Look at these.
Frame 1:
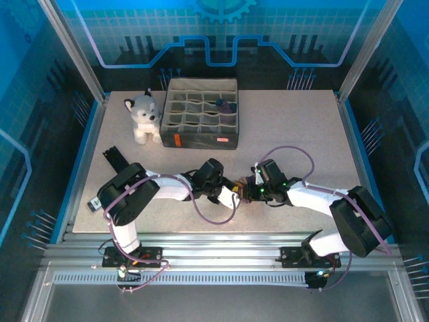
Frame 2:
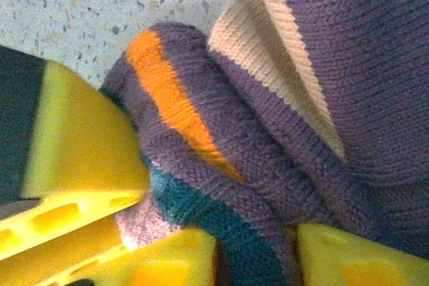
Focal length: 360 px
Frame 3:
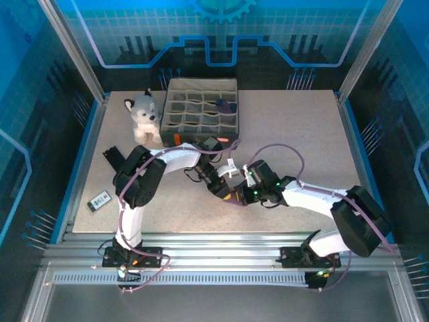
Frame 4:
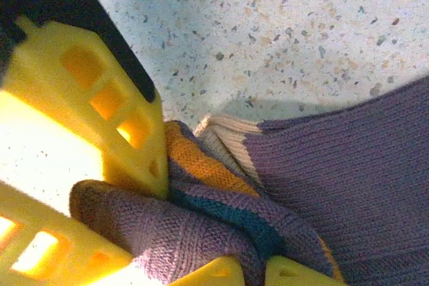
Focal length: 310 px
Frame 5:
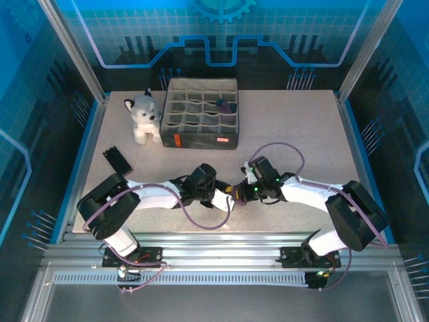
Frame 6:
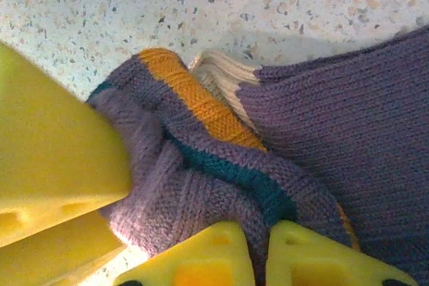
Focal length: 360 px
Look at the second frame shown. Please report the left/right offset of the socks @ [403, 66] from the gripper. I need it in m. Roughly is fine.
My estimate is 0.03 meters to the right.

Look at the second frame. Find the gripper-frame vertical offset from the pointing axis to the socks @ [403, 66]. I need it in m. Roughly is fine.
About 0.04 meters up.

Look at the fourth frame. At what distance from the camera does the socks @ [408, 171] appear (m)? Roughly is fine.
The depth is 0.10 meters.

